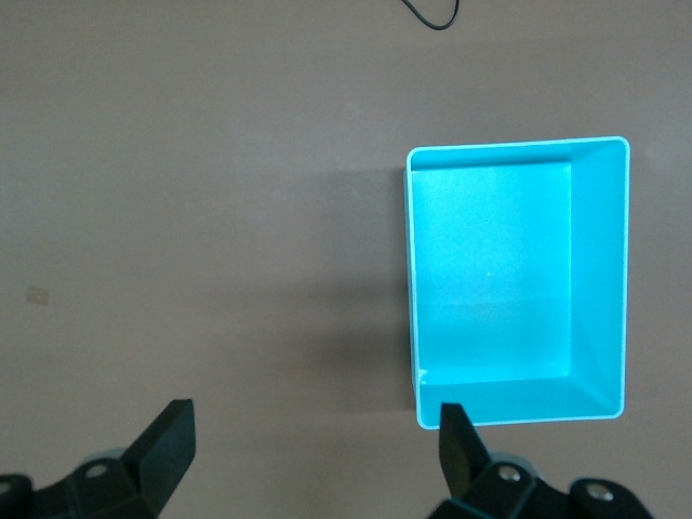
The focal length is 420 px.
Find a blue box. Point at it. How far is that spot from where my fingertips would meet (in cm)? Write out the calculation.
Where the fingertips would meet: at (321, 413), depth: about 16.4 cm
Blue box: at (517, 224), depth: about 55.6 cm
Ahead = object depth - fingertip depth = 55.6 - 16.4 = 39.2 cm
Right of the fingertips: about 23.6 cm
Down from the fingertips: about -10.9 cm
Total distance = sqrt(ahead^2 + right^2 + down^2) = sqrt(39.2^2 + 23.6^2 + (-10.9)^2) = 47.0 cm
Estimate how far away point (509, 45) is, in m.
0.53
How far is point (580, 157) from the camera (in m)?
0.52
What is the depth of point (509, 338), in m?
0.57
